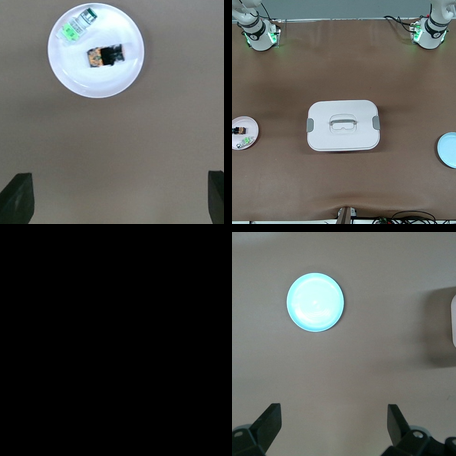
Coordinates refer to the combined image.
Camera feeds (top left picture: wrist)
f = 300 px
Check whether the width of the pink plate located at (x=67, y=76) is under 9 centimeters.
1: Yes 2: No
2
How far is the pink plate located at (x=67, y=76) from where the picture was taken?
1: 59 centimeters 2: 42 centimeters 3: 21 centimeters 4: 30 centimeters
1
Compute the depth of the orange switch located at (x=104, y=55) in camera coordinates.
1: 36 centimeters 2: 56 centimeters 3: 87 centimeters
2
